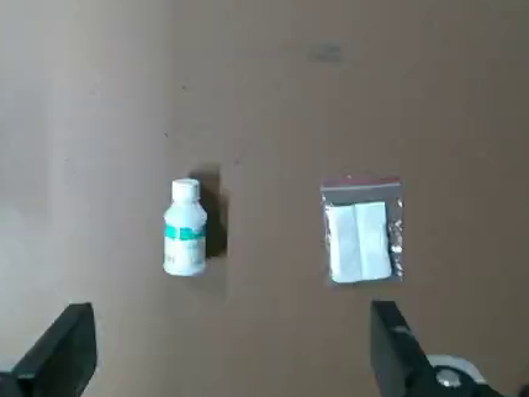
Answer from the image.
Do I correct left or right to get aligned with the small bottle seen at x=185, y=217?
That's left.

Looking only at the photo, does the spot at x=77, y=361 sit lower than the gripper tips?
Yes.

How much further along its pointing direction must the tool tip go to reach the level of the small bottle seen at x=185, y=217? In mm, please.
The small bottle seen at x=185, y=217: 345 mm.

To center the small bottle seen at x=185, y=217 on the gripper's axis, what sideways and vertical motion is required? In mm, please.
Move the gripper 75 mm to the left and 68 mm down.

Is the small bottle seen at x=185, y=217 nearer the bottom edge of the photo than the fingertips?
No.

